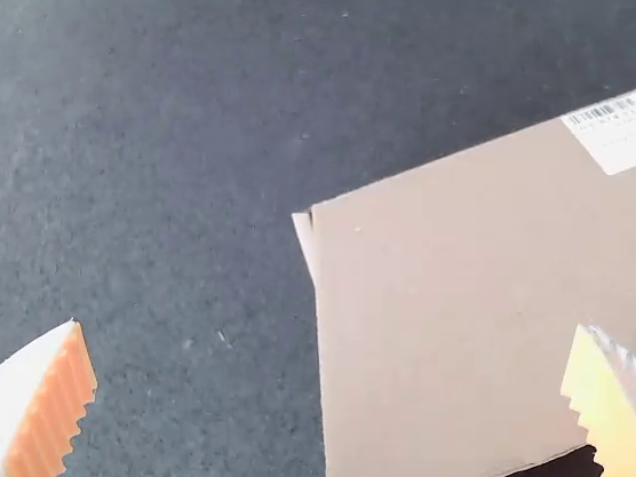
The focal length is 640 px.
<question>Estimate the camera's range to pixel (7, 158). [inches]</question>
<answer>About 15.0 inches</answer>
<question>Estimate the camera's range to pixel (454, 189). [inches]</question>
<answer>About 8.0 inches</answer>
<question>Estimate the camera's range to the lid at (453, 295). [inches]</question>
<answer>About 7.5 inches</answer>
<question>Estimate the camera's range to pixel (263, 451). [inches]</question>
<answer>About 11.6 inches</answer>
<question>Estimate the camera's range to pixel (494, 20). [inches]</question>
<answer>About 12.2 inches</answer>
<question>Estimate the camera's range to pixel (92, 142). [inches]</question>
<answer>About 14.2 inches</answer>
